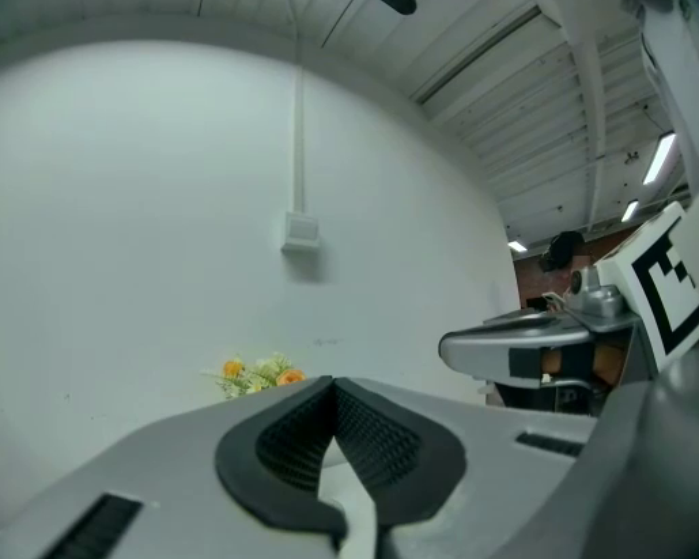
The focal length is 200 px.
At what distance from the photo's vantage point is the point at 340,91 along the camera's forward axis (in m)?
0.753

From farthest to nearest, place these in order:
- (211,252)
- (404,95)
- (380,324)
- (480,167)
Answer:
(480,167) → (404,95) → (380,324) → (211,252)

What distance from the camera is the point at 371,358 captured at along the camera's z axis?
0.528m

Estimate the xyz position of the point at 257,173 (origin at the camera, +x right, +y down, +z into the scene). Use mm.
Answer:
(-231, -273, 460)

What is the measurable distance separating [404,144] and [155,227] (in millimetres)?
1063

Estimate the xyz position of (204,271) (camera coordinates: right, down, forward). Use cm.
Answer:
(-28.8, -1.7, 35.5)

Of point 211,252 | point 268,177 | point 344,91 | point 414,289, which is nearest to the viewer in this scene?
point 211,252

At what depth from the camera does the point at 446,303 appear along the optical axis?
77.3 cm

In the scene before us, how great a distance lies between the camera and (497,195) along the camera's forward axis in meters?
2.395

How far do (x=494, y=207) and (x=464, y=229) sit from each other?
3.050 ft

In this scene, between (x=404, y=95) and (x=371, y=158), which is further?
(x=404, y=95)

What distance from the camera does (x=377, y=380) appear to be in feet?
1.706

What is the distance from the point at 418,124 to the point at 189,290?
4.871 ft

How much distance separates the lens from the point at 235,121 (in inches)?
17.62

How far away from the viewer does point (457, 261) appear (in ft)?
2.951

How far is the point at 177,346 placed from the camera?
0.298 meters

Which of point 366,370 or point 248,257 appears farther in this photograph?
point 366,370

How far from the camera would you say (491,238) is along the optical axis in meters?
1.290

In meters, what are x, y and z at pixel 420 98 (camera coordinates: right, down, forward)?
(0.530, -1.295, 1.161)

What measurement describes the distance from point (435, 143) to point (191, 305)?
5.058 feet

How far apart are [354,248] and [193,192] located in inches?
16.87

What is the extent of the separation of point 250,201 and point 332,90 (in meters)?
0.741

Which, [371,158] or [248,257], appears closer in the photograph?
[248,257]
